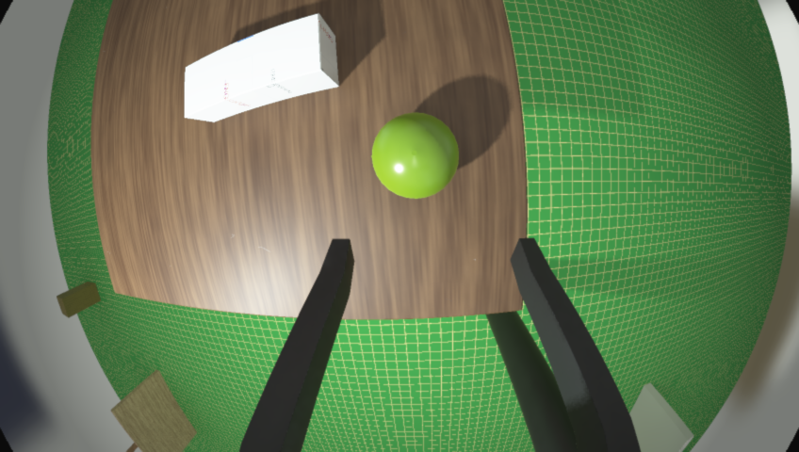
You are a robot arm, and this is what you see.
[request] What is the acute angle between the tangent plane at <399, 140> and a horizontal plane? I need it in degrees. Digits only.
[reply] 23
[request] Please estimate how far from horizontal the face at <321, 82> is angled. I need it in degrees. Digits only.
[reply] 90
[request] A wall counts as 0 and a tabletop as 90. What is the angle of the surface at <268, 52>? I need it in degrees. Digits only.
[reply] 90
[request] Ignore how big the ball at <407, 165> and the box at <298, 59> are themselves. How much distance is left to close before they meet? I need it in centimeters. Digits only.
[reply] 6
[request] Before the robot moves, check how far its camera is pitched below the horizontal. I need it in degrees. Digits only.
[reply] 77
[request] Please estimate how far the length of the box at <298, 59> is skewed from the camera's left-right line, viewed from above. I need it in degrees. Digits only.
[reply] 6
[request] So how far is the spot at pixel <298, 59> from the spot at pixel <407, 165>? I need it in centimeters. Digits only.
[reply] 11
